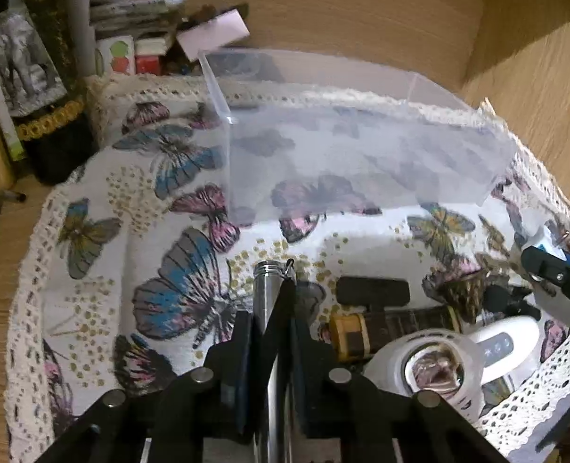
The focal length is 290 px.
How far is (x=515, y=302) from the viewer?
147 mm

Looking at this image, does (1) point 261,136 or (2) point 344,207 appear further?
(2) point 344,207

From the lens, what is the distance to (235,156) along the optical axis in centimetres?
13.4

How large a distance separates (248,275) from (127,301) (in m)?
0.064

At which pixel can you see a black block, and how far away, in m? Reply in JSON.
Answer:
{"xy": [370, 291], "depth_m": 0.153}

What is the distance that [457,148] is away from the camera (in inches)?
6.93

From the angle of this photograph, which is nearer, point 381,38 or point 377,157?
point 377,157

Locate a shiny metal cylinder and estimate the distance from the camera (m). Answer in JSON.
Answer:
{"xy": [272, 390], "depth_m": 0.087}

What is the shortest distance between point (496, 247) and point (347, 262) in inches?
6.00

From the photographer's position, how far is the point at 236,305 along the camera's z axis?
138mm

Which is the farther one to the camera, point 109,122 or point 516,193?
point 516,193

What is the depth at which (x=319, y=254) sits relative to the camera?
167mm

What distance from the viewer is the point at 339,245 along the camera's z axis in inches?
6.86

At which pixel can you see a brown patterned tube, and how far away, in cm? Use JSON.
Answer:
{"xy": [394, 329], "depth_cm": 13.0}

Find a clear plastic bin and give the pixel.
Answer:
(347,144)

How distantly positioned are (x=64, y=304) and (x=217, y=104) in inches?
5.00

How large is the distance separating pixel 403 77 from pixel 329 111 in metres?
0.242

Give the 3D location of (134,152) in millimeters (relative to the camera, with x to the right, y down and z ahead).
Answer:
(-119, -65, 204)

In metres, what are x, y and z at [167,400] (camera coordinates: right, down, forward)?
(-0.029, 0.042, 0.059)

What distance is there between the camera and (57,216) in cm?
15.5

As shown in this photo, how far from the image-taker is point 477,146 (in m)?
0.180

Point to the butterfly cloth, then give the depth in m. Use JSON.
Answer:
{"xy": [108, 243], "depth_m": 0.148}
